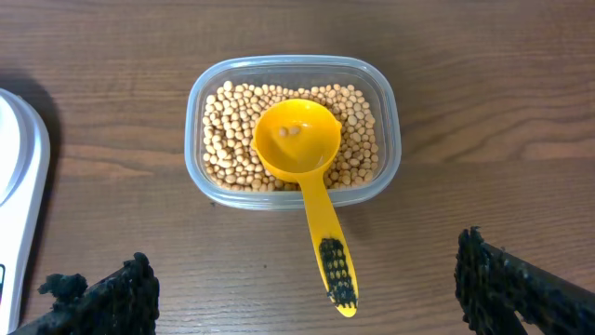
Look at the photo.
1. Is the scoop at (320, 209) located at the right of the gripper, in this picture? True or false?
True
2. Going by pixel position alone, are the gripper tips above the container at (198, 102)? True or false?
False
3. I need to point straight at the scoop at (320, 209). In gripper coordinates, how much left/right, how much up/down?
1.7 cm right, then 4.1 cm down
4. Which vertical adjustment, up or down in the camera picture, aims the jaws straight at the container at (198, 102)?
Up
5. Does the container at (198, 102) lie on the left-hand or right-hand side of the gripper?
Left
